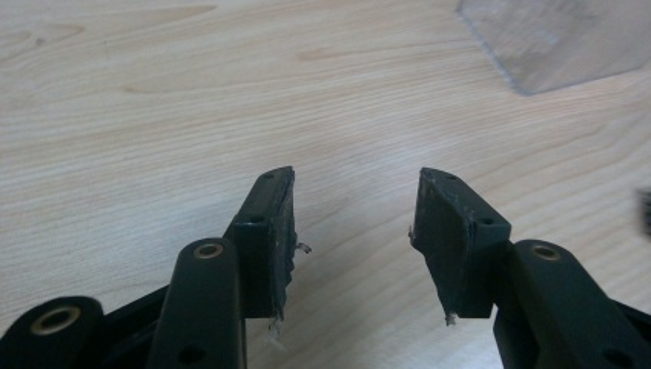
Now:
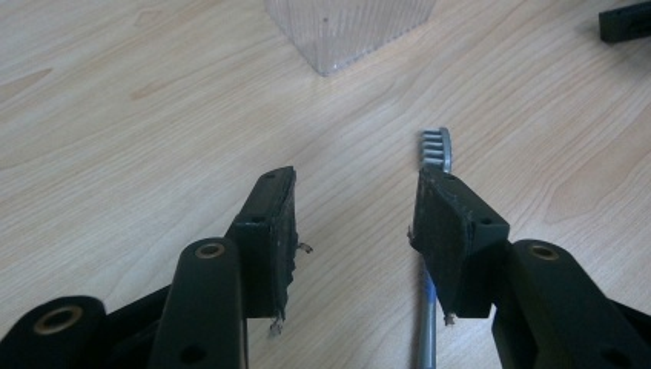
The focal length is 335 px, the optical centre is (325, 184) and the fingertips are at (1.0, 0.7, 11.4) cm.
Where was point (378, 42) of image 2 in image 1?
[586, 76]
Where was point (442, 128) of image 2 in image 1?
out of view
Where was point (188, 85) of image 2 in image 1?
[363, 62]
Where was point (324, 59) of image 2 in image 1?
[526, 79]
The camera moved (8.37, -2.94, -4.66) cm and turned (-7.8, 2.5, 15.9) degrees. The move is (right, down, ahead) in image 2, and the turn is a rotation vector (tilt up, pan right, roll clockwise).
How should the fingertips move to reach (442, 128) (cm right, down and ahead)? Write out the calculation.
In image 1: out of view, so can't triangulate
Depth by eye ≈ 20.8 cm
Right of the camera = (x − centre x) × depth / focal length = (442 − 325) × 20.8 / 335 = 7.3 cm
Down from the camera = (y − centre y) × depth / focal length = (128 − 184) × 20.8 / 335 = -3.5 cm
From the fingertips = (right, down, depth) − fingertips = (7.3, -3.5, 20.8) − (1.0, 0.7, 11.4) = (6.3, -4.2, 9.4) cm
Between the fingers? no
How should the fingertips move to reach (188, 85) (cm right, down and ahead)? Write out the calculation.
In image 1: (363, 62)
Lens distortion: small
Corrected for the turn = (363, 62) rotated by (7.8, -2.5, -15.9) degrees = (307, 4)
Disparity in x = 307 − 188 = 119 px
Pixels from centre = 307 − 325 = -18 px
Depth = (focal length × move right − pixels from centre × move ahead) / disparity = (335 × 8.37 − (-18) × (-4.66)) / 119 = (2803.95 − 83.88) / 119 = 2720.07 / 119 = 22.9 cm
Right of the camera ≈ -9.5 cm
Down from the camera ≈ -6.9 cm
From the fingertips = (right, down, depth) − fingertips = (-9.5, -6.9, 22.9) − (1.0, 0.7, 11.4) = (-10.5, -7.6, 11.5) cm
Between the fingers? no
